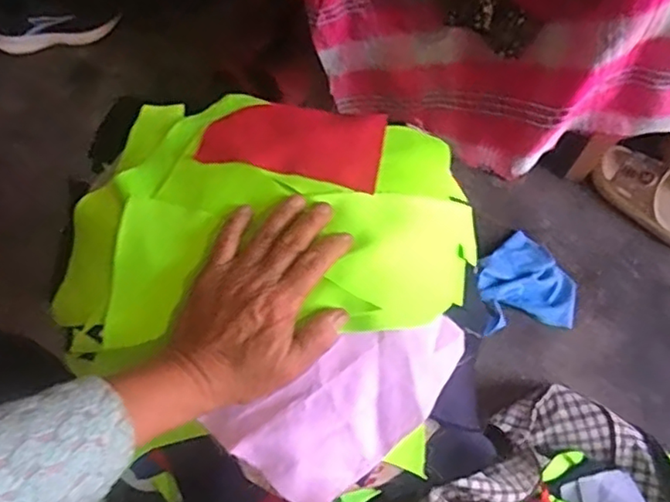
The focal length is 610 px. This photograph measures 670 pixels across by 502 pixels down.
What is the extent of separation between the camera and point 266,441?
0.410 m

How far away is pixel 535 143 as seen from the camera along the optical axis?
778mm

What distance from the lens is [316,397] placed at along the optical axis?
414 mm

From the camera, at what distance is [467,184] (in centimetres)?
103.6

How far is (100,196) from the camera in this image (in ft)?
1.532

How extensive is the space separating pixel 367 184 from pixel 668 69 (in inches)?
17.31

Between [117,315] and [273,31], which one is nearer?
[117,315]

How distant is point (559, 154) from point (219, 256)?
2.571 feet

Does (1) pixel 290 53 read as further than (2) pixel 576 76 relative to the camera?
Yes

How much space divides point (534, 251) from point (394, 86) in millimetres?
354

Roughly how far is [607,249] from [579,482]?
384mm

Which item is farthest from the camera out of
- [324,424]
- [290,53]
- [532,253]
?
[290,53]

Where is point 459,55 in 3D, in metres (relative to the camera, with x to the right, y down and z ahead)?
(0.161, -0.254, 0.809)

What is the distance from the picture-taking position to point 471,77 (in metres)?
0.820

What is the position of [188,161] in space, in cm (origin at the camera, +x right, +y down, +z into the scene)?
(-11.6, -7.0, 47.4)

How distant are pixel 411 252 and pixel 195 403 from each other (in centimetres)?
18.8

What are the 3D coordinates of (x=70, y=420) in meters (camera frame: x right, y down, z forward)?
(-0.147, 0.094, 0.329)

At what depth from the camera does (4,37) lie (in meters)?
0.983

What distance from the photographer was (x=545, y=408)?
33.01 inches

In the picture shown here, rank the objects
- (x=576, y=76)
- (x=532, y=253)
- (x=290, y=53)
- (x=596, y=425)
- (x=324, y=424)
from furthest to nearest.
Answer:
(x=290, y=53) → (x=532, y=253) → (x=596, y=425) → (x=576, y=76) → (x=324, y=424)

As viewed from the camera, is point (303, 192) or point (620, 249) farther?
point (620, 249)

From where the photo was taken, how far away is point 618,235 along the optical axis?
102.7 centimetres

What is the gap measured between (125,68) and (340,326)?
0.823 metres
